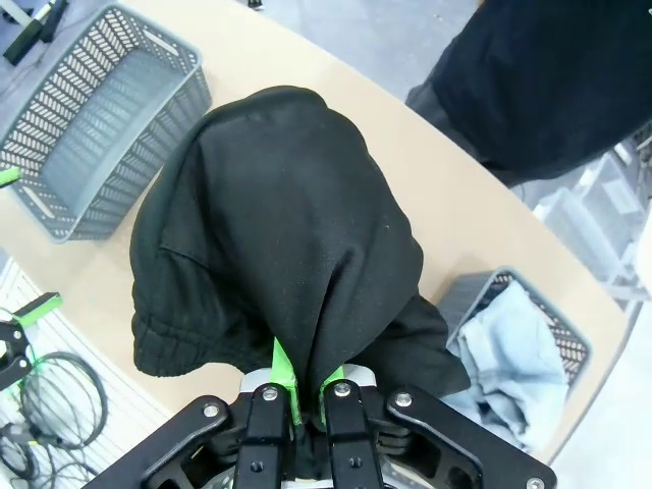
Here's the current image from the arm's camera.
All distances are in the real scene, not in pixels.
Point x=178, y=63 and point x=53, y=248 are 36 cm apart.
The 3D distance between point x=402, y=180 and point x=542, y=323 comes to 28 cm.
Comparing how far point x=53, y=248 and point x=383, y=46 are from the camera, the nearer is point x=53, y=248.
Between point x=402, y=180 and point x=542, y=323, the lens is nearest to point x=542, y=323.
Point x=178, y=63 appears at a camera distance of 48 cm.
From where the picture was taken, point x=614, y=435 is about 117 cm away.
